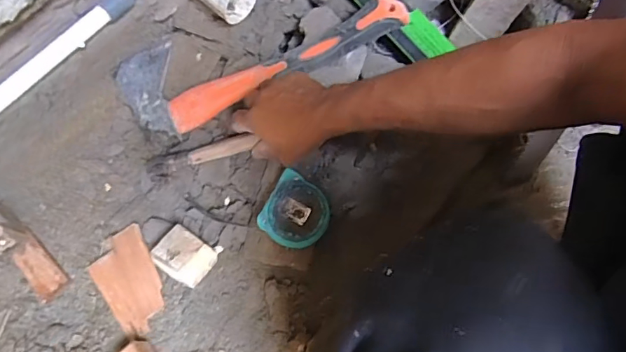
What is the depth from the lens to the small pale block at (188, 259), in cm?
57.1
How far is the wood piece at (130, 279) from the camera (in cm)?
57.8
